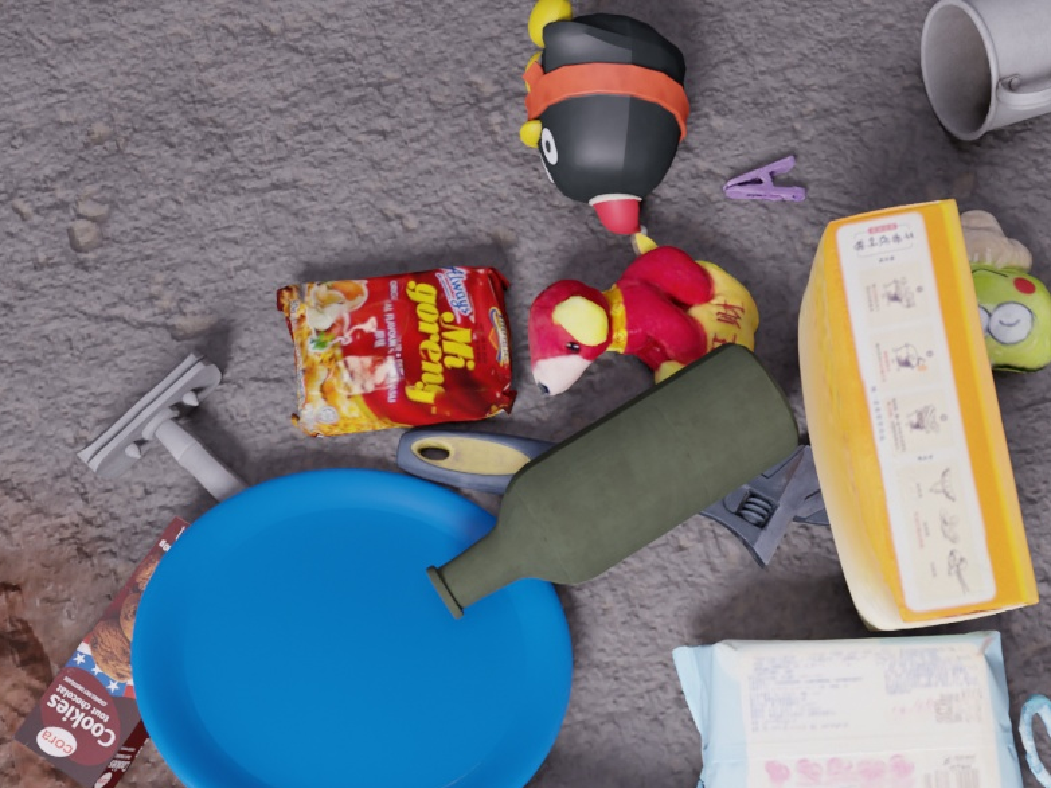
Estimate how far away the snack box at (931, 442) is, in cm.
63.5
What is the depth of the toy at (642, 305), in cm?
71.5
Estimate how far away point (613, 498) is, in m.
0.623
